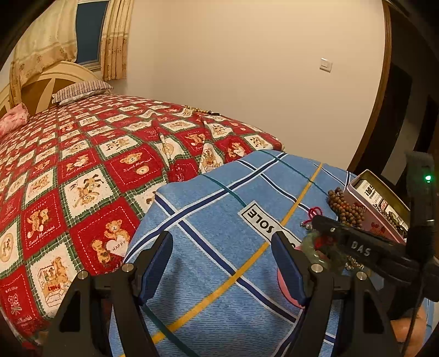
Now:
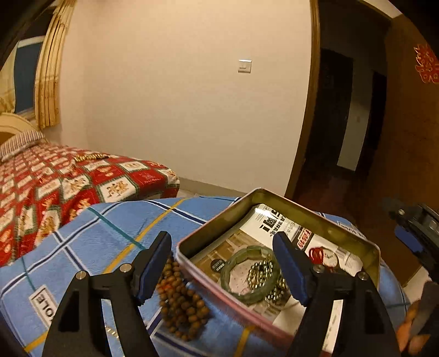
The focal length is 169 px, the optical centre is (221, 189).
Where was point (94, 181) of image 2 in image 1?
[234, 130]
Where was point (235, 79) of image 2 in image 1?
[316, 73]
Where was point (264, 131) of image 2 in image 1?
[334, 126]
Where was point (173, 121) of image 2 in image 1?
[253, 96]
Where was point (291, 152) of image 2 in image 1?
[351, 151]
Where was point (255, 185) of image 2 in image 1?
hidden
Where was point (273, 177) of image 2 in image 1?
hidden
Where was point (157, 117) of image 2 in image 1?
[236, 89]
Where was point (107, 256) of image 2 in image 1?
[298, 186]
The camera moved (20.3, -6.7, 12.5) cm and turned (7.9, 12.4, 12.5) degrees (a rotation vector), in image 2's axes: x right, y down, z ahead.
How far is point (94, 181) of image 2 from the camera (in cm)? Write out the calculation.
Match in image 1: (234, 130)
Lens distortion: too large to triangulate
Estimated depth ≈ 30.4 cm
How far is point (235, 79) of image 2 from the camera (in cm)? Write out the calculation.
Match in image 1: (316, 73)
Lens distortion: too large to triangulate
Estimated depth ≈ 95.0 cm
